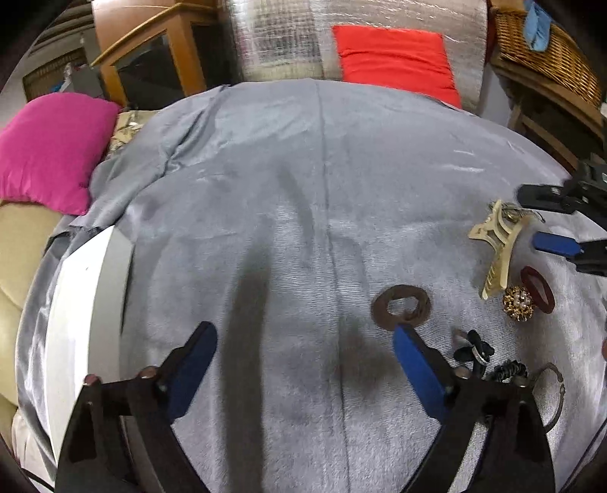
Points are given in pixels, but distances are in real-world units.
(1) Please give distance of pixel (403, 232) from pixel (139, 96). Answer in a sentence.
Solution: They're about 987 millimetres apart.
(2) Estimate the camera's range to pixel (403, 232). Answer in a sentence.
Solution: The depth is 211 millimetres.
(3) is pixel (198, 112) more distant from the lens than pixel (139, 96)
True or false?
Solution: False.
